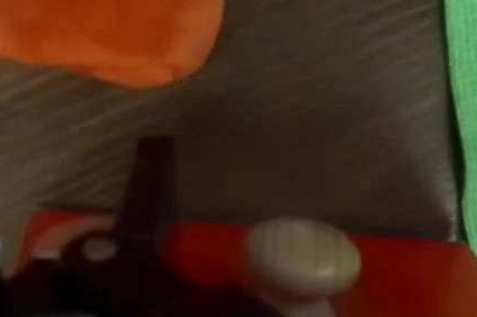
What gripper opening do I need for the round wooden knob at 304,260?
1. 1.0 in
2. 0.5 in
1
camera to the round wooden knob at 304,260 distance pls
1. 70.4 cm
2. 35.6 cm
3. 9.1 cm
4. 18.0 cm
4
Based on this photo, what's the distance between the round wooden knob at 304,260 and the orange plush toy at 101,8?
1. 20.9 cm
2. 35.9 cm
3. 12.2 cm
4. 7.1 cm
4
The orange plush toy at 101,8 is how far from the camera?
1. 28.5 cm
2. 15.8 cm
2
